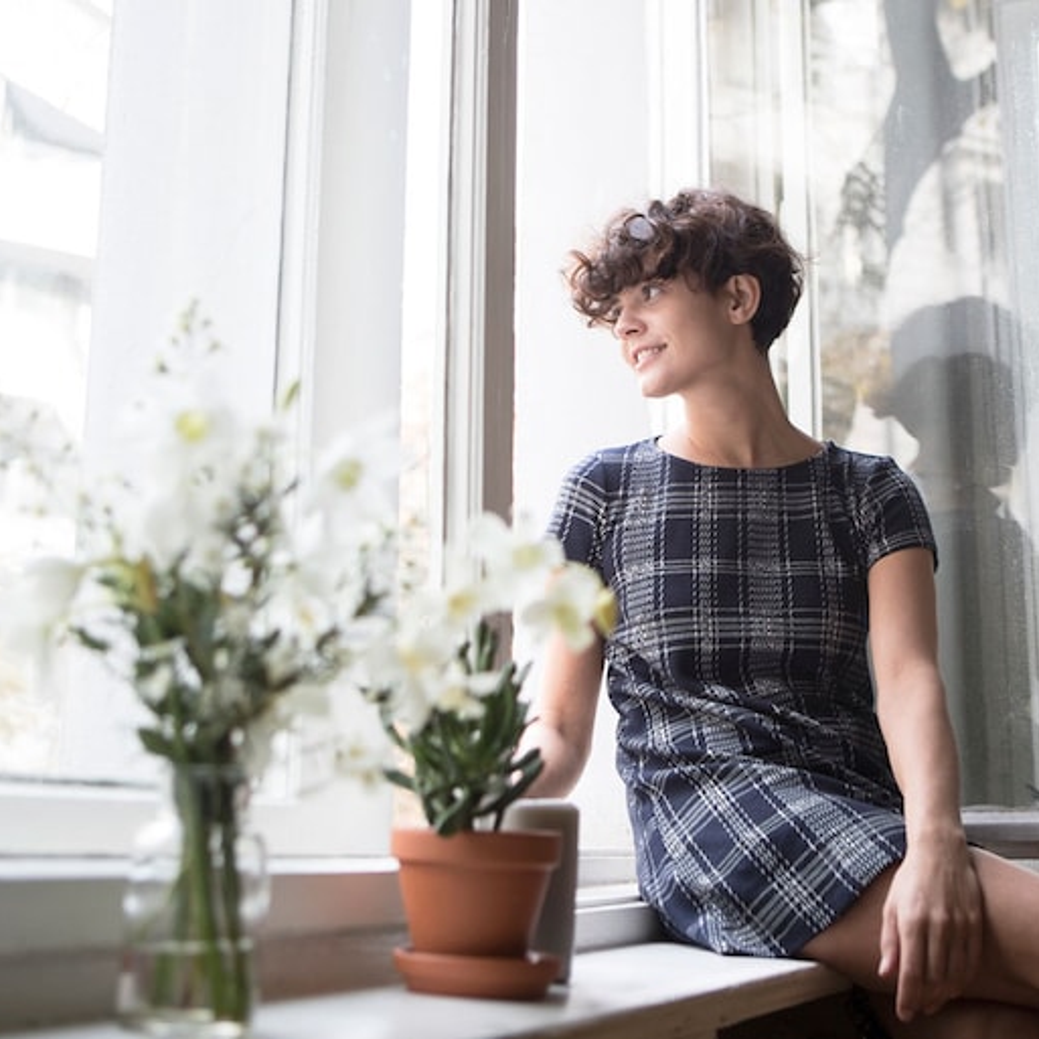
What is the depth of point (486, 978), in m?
1.144
